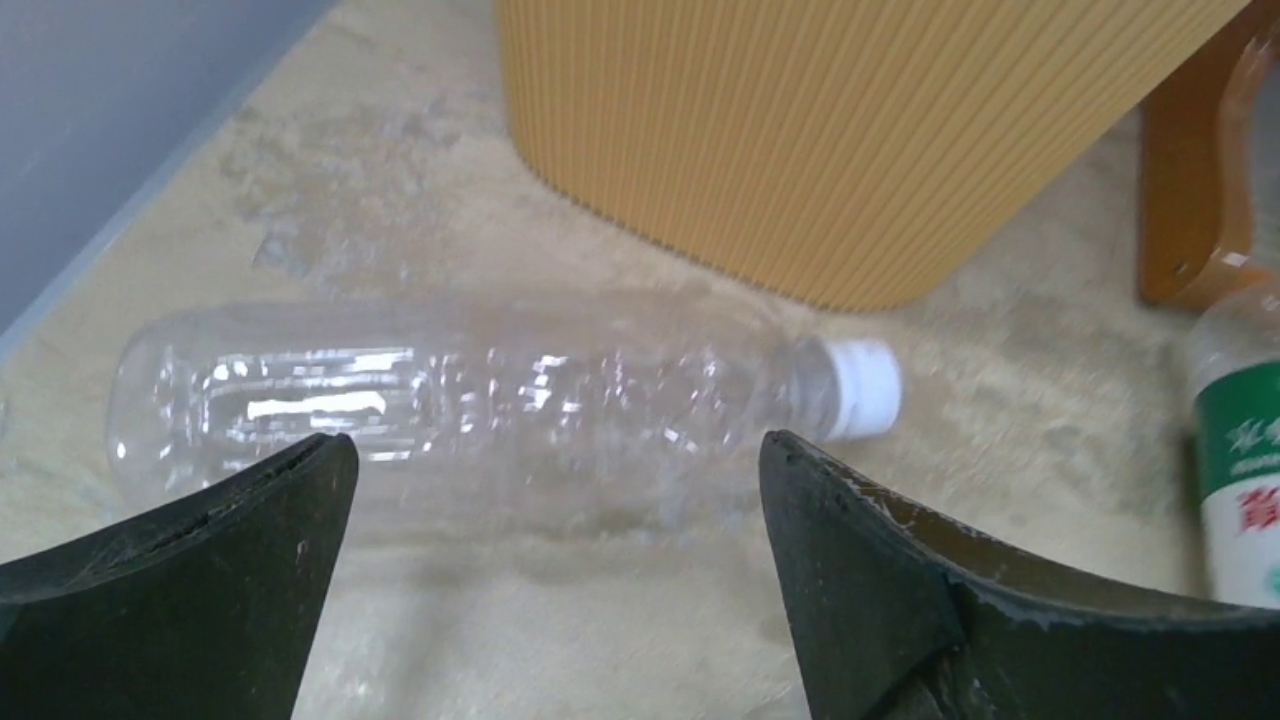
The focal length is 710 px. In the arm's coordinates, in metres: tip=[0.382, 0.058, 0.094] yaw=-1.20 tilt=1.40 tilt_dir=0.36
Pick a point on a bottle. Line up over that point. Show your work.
Bottle: at (547, 413)
Spot straight below the gripper: (548, 550)
Error right in the picture ≈ -0.002 m
Error up in the picture ≈ 0.023 m
Picture right, in the arm's axes = (cos(yaw), sin(yaw)) = (cos(-1.20), sin(-1.20)) = (0.362, -0.932)
Picture up, in the arm's axes = (-sin(yaw), cos(yaw)) = (0.932, 0.362)
Move = error right × picture right + error up × picture up = -0.002 × (0.362, -0.932) + 0.023 × (0.932, 0.362) = (0.021, 0.010) m
New position = tip + move = (0.382, 0.058) + (0.021, 0.010) = (0.403, 0.068) m
Distance to move = √(0.021² + 0.010²) = 0.023 m
Lined up before the move (within 0.02 m)? 0.023 ≥ 0.02, so no
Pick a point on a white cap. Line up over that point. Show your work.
White cap: at (864, 357)
Spot straight below the gripper: (548, 550)
Error right in the picture ≈ 0.090 m
Error up in the picture ≈ 0.044 m
Picture right, in the arm's axes = (cos(yaw), sin(yaw)) = (cos(-1.20), sin(-1.20)) = (0.362, -0.932)
Picture up, in the arm's axes = (-sin(yaw), cos(yaw)) = (0.932, 0.362)
Move = error right × picture right + error up × picture up = 0.090 × (0.362, -0.932) + 0.044 × (0.932, 0.362) = (0.074, -0.068) m
New position = tip + move = (0.382, 0.058) + (0.074, -0.068) = (0.456, -0.010) m
Distance to move = √(0.074² + (-0.068)²) = 0.100 m
Lined up before the move (within 0.02 m)? 0.100 ≥ 0.02, so no
